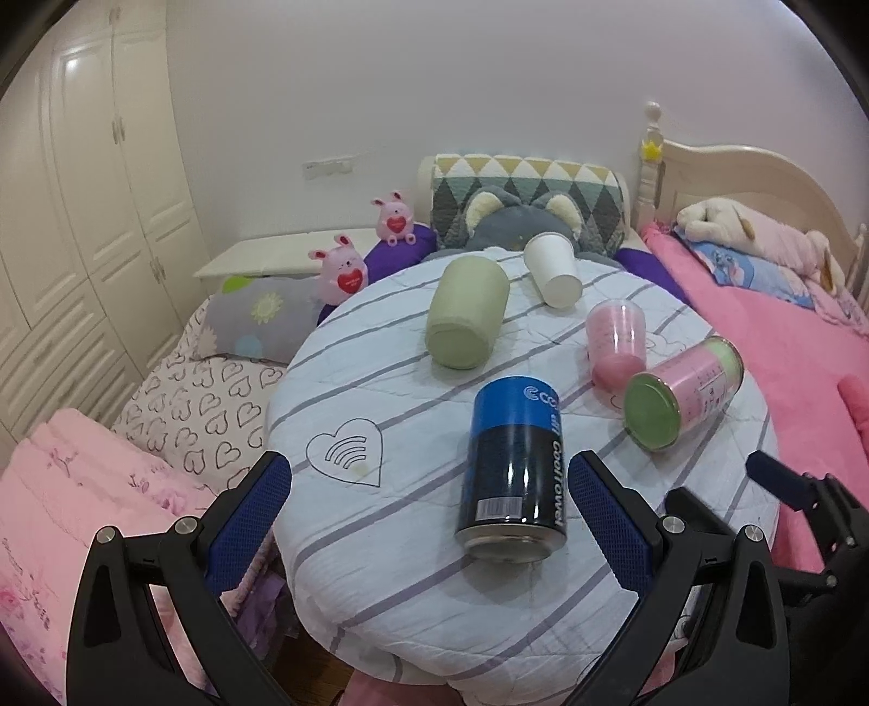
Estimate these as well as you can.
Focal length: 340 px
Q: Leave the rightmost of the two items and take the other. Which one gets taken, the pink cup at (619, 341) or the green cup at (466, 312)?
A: the green cup
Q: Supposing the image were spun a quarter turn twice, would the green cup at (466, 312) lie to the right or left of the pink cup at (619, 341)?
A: right
